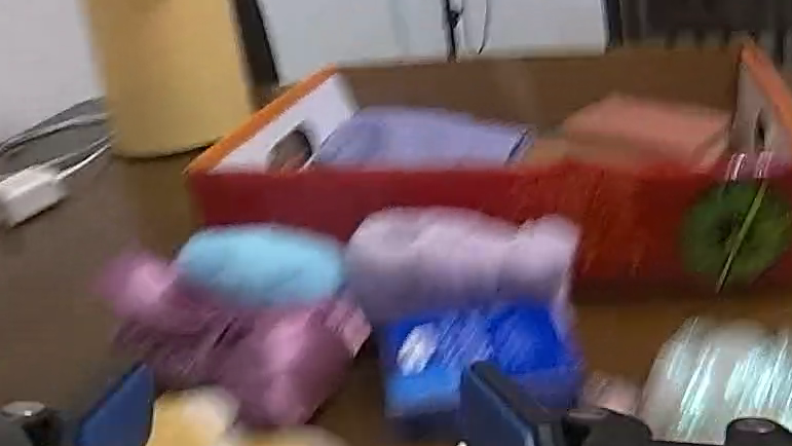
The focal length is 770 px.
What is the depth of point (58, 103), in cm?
99.1
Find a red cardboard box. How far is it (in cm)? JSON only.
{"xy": [511, 195], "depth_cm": 35.0}
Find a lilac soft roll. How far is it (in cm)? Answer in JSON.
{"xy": [459, 257], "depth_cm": 31.8}
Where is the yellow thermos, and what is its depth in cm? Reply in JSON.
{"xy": [161, 31], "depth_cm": 65.4}
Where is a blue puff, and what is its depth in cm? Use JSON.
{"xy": [264, 267], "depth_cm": 33.1}
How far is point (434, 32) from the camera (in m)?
2.09
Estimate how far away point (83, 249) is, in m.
0.53
